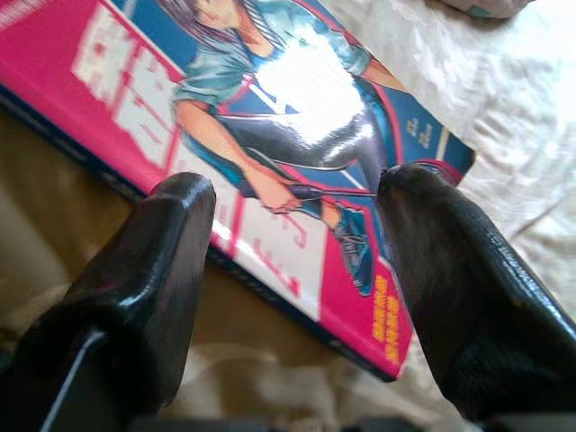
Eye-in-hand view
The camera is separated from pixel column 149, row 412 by 65 mm.
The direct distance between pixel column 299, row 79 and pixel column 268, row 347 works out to 117 mm.
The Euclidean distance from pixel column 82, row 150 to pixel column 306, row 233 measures 84 mm.
